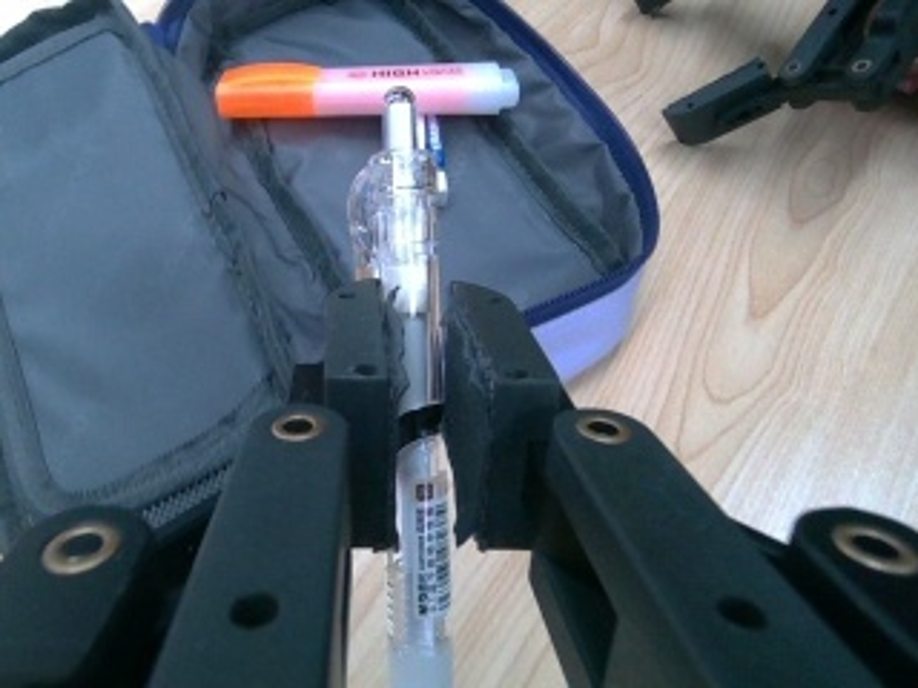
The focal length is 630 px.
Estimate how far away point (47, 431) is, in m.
0.188
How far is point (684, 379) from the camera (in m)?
0.222
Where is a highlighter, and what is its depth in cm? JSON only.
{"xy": [268, 90], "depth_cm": 24.8}
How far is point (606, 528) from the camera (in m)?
0.060
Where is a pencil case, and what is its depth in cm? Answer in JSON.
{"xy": [136, 219], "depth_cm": 20.9}
